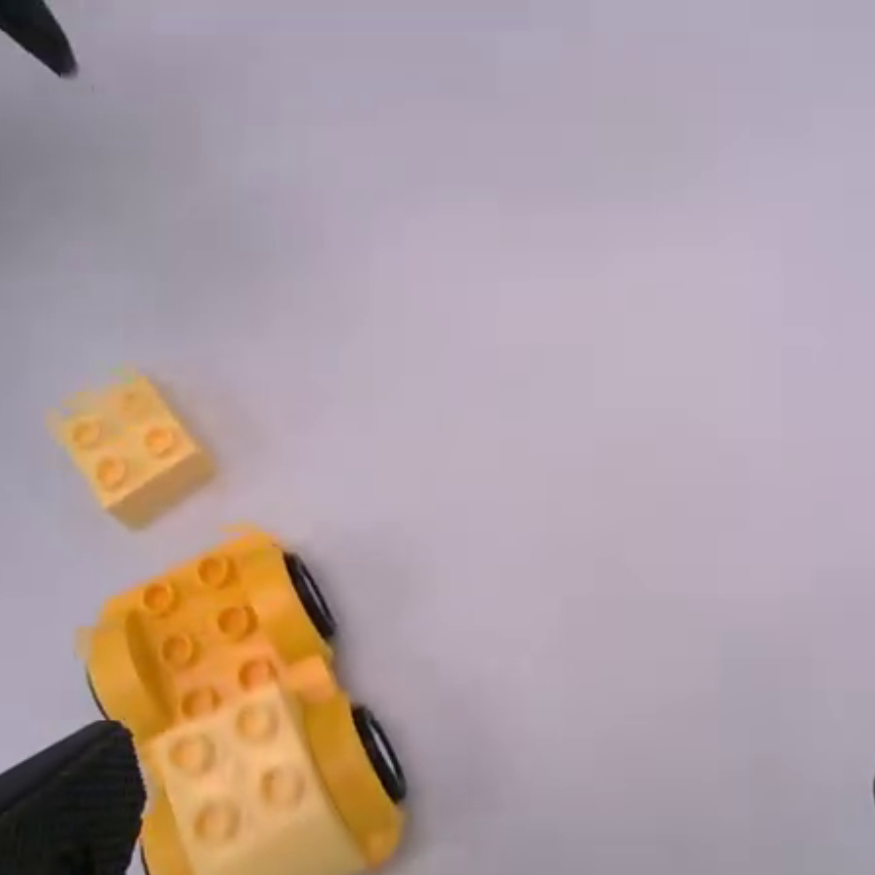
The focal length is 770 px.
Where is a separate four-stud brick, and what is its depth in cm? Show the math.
Pixel: (132, 447)
Edge pixels: (94, 390), (173, 504)
Size in pixels = sqrt((173 - 94)^2 + (504 - 390)^2) = 139 px
True size: about 4.3 cm
Distance = focal length * true size / size in pixels = 770 * 4.3 / 139 = 23.8 cm
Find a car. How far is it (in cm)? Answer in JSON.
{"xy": [196, 646], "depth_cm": 20.3}
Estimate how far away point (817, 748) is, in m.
0.212
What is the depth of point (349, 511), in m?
0.242
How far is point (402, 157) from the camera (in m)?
0.301
